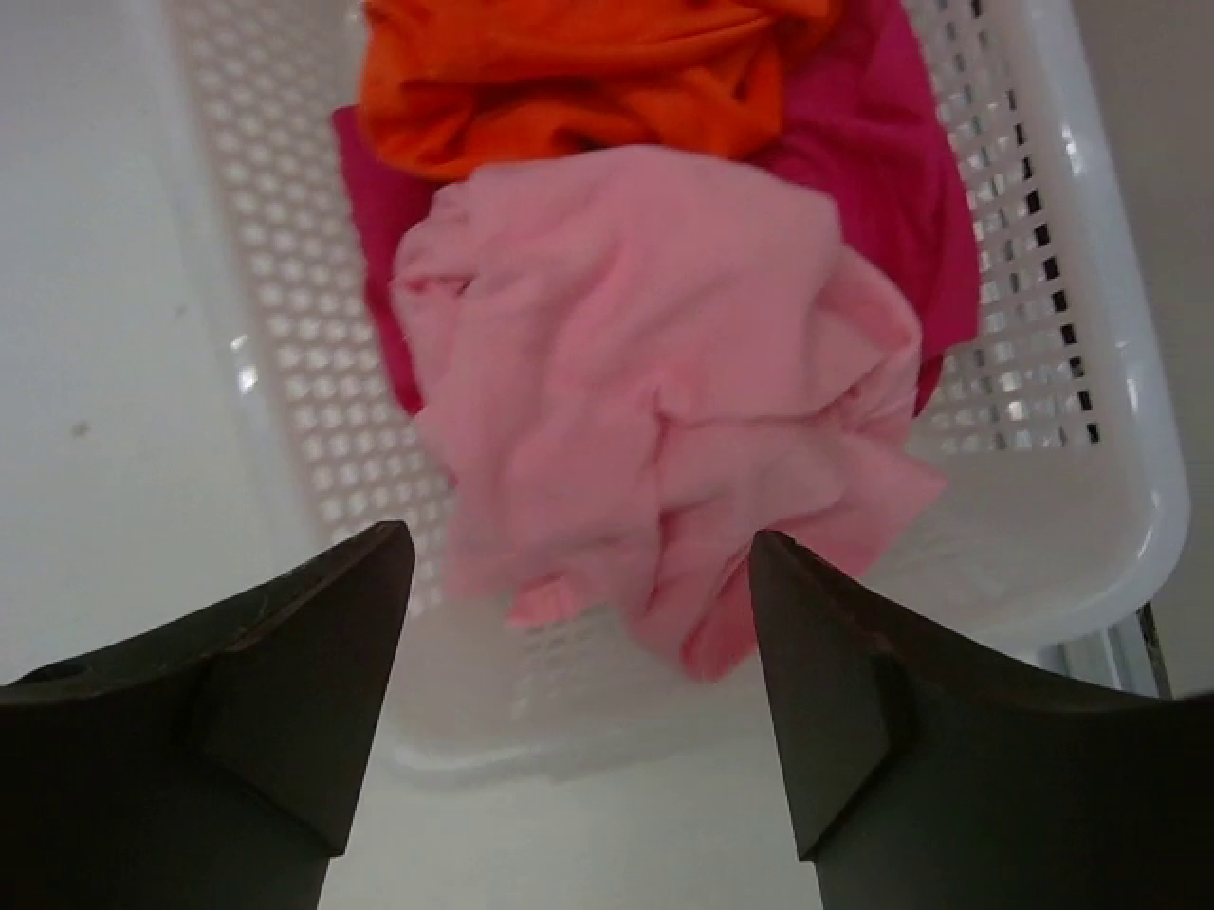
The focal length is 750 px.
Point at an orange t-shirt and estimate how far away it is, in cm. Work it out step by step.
Pixel: (475, 84)
Opposite edges: (361, 90), (782, 90)
Size in the image = 782 - 361 = 421 px
True size ≈ 14.8 cm
Depth = focal length · true size / size in the image = 750 · 14.8 / 421 = 26.4 cm
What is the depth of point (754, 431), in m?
0.211
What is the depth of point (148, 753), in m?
0.067
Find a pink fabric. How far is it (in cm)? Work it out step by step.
Pixel: (664, 368)
Opposite edges: (630, 146), (711, 677)
Size in the image = √((711 - 630)² + (677 - 146)²) = 537 px
True size ≈ 16.1 cm
Depth = focal length · true size / size in the image = 750 · 16.1 / 537 = 22.5 cm
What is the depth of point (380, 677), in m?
0.136
